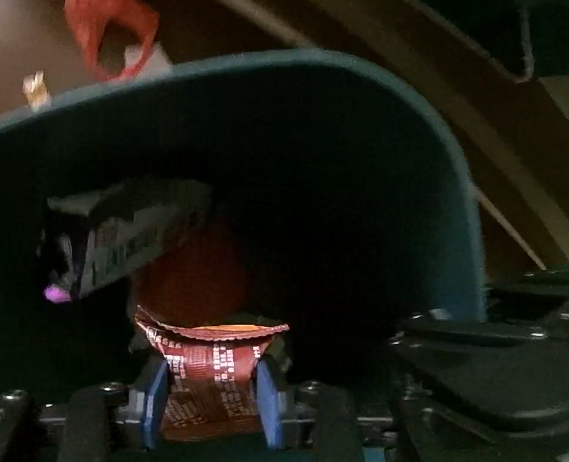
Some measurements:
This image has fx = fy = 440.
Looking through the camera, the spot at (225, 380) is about 5.3 in away.
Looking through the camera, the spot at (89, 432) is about 3.0 in away.
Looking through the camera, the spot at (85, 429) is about 3.0 in away.
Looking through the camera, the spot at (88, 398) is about 3.6 in away.
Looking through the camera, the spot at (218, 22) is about 21.6 in away.
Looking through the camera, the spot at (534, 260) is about 22.1 in away.
